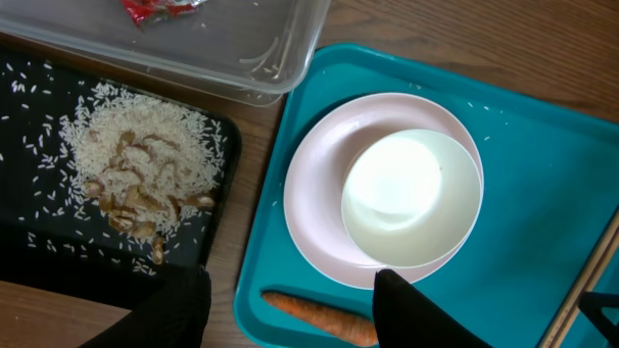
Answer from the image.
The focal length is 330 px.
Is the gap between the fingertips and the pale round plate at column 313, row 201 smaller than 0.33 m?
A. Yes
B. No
A. Yes
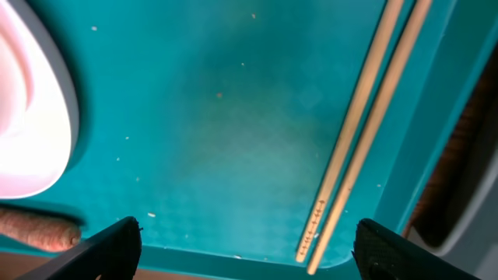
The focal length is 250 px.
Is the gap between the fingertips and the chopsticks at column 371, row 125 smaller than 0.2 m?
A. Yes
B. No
A. Yes
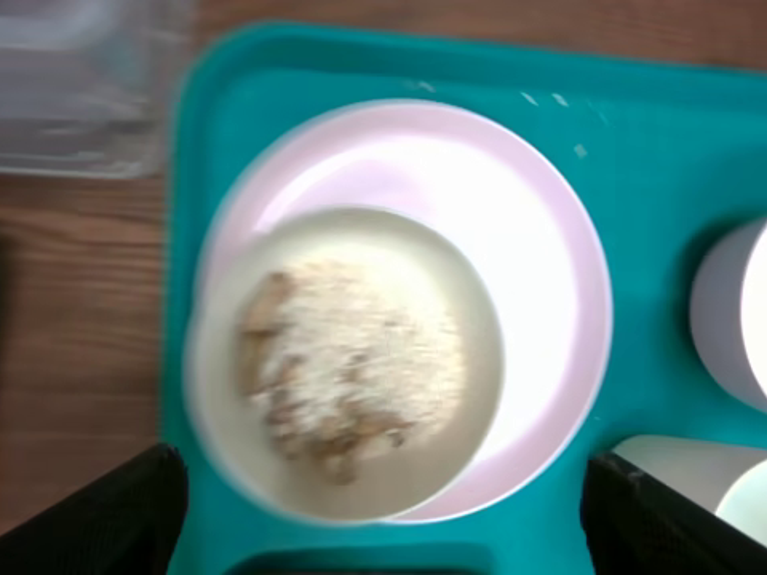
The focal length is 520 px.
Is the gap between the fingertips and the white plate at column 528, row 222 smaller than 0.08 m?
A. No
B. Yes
A. No
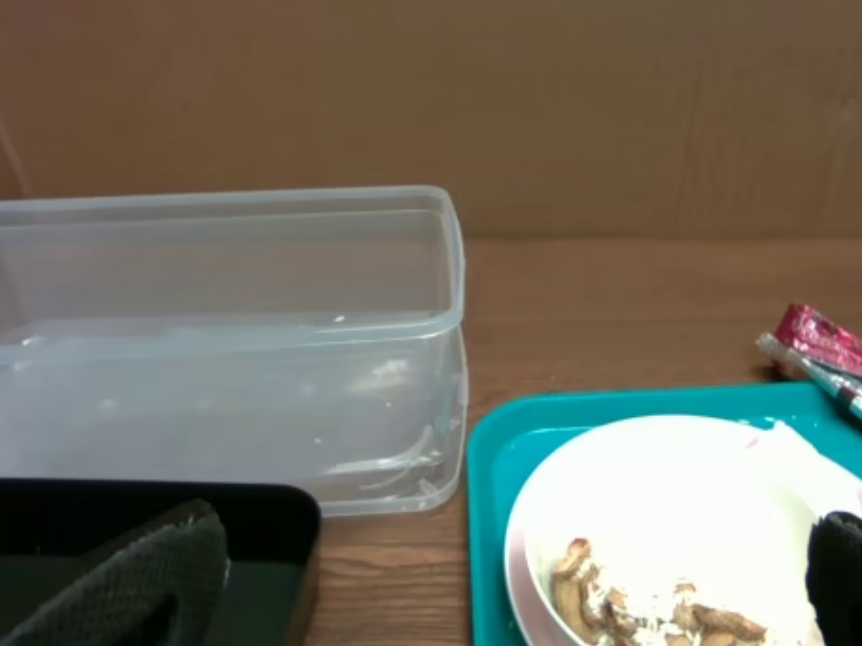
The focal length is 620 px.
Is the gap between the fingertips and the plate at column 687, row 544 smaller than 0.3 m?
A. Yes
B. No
A. Yes
